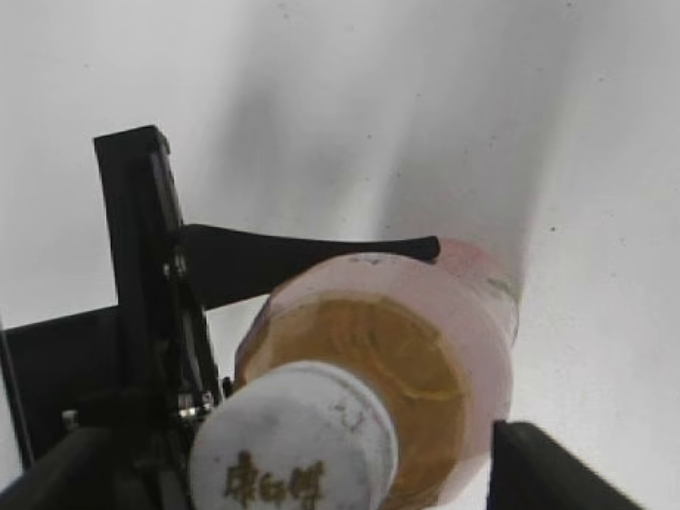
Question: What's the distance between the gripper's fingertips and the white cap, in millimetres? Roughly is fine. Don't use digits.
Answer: twelve millimetres

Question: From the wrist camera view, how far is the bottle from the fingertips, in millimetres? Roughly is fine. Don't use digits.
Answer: fifteen millimetres

